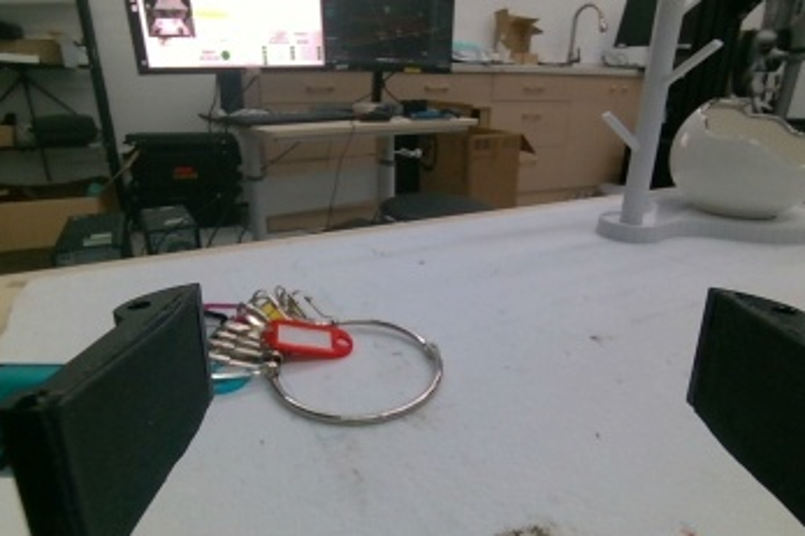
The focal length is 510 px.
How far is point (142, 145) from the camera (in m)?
2.288
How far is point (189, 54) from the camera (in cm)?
152.5
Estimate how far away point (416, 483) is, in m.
0.183
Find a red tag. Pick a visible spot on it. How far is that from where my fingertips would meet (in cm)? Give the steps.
Where the fingertips would meet: pixel (442, 311), depth ≈ 11.4 cm
Red tag: pixel (295, 337), depth ≈ 26.1 cm
Forward = object depth - fingertip depth = 26.1 - 11.4 = 14.7 cm
Right of the fingertips ≈ -6.3 cm
Down from the fingertips ≈ 2.3 cm
Total distance = √(forward² + right² + down²) = √(14.7² + (-6.3)² + 2.3²) = 16.2 cm
